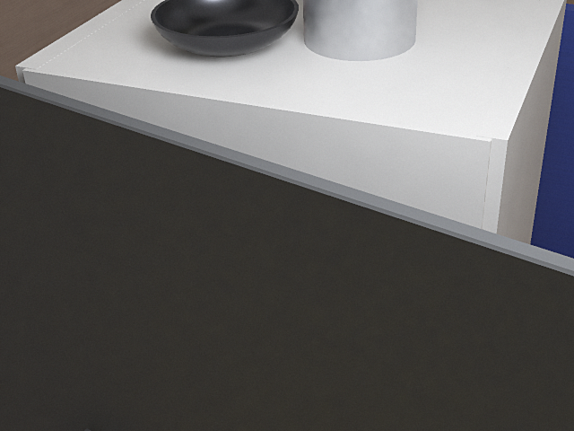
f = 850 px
how far is it the bowl at pixel <223, 23> to pixel <185, 127>
Answer in a sentence.
Pixel <185, 127> lies at a distance from the bowl at pixel <223, 23> of about 11.4 centimeters.
Can you estimate how far pixel <252, 261> is from pixel <432, 62>? Answer in a sentence.
The real-world distance between pixel <432, 62> and pixel <252, 261> is approximately 27.7 centimeters.
Is distance camera to the bowl at pixel <223, 23> smaller than 40 centimeters? Return a boolean.
False
how much deeper in the frame is pixel <27, 42> than pixel <252, 261>
Answer in a sentence.
The depth offset of pixel <27, 42> relative to pixel <252, 261> is 340.1 centimeters.
Estimate depth: pixel <56, 48>. Answer in a sentence.
Along the camera's viewing axis, pixel <56, 48> is 59.9 centimeters out.
Between pixel <410, 283> and pixel <185, 127>, what's closest to the camera? Answer in a sentence.
Depth-wise, of pixel <410, 283> and pixel <185, 127>, the nearer is pixel <410, 283>.
Of pixel <432, 62> and pixel <13, 97>, which is a longer way from the camera? Answer in a sentence.
Of pixel <432, 62> and pixel <13, 97>, the more distant from the viewpoint is pixel <432, 62>.
